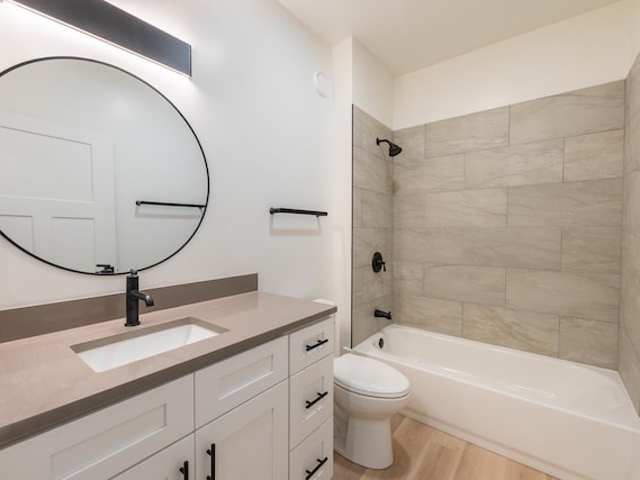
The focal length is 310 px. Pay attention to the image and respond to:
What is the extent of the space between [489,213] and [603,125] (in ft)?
2.66

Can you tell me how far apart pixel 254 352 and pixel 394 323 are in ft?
6.82

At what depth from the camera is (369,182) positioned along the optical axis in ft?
7.96

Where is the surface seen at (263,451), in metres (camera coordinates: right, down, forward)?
(-0.20, 0.73, 1.04)

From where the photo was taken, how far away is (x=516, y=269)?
7.53ft

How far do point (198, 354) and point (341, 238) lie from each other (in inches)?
62.4

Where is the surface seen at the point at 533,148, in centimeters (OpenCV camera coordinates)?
(150, -64, 222)

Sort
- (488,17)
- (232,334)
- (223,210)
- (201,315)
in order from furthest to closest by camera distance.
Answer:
(488,17), (223,210), (201,315), (232,334)

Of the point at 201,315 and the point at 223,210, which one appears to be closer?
the point at 201,315

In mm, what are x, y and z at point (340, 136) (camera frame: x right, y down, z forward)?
(147, -773, 2288)

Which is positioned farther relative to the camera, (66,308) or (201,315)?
(201,315)

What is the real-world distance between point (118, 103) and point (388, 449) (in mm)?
2124

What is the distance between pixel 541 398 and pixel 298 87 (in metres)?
2.35

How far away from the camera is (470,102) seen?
2437mm

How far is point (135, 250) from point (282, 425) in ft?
2.94

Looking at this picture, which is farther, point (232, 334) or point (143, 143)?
point (143, 143)

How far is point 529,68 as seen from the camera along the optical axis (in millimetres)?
2211

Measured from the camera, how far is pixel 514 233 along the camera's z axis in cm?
229

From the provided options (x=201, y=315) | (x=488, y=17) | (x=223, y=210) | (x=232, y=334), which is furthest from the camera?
(x=488, y=17)

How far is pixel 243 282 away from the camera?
5.33 ft

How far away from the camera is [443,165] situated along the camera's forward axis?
257 cm

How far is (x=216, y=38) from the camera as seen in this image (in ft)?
4.91

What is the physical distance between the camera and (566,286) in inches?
84.1
